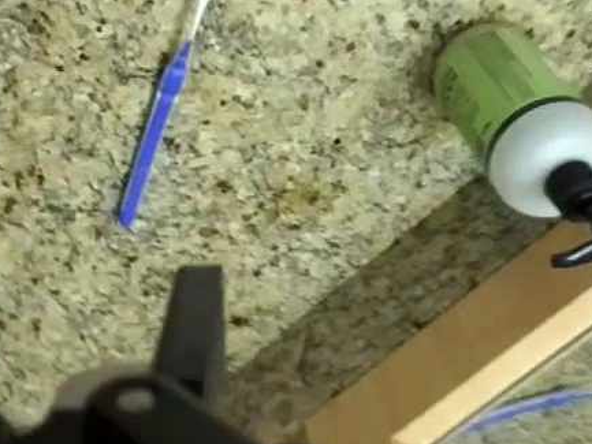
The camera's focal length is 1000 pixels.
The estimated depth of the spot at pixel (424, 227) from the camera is 26.7 inches.
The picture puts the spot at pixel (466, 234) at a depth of 25.6 inches.
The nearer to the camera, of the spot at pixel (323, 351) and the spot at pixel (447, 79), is the spot at pixel (447, 79).
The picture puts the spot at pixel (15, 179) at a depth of 23.6 inches.
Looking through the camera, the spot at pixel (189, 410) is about 4.5 inches away.
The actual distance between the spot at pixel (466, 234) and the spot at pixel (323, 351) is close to 5.0 inches.
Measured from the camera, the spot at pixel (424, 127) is 25.0 inches away.
